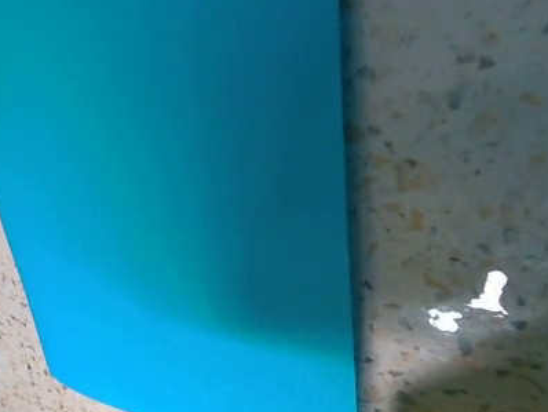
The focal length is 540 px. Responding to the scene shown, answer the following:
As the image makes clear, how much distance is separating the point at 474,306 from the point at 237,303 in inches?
1.68

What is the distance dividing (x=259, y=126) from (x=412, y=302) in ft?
0.12

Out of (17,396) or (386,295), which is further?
(17,396)

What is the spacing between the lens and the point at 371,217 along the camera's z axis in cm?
8.0

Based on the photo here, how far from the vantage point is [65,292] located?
0.13 metres

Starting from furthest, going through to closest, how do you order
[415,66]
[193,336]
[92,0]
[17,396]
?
[17,396], [193,336], [92,0], [415,66]

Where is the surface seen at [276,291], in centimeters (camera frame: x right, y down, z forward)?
(0.0, 1.5, 9.5)

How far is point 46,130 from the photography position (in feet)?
0.37

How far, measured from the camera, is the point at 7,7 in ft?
0.34

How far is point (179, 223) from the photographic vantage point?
101 millimetres

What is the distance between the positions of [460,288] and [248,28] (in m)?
0.05

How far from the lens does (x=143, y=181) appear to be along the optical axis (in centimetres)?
10.2

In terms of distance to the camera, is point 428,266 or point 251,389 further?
point 251,389

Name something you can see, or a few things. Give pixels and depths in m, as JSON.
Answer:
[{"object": "paper", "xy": [192, 168], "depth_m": 0.094}]

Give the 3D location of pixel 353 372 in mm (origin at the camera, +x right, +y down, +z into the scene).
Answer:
(14, 29, 92)

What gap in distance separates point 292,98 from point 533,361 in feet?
0.16

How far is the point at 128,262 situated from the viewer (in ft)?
0.37

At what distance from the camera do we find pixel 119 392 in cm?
13.8
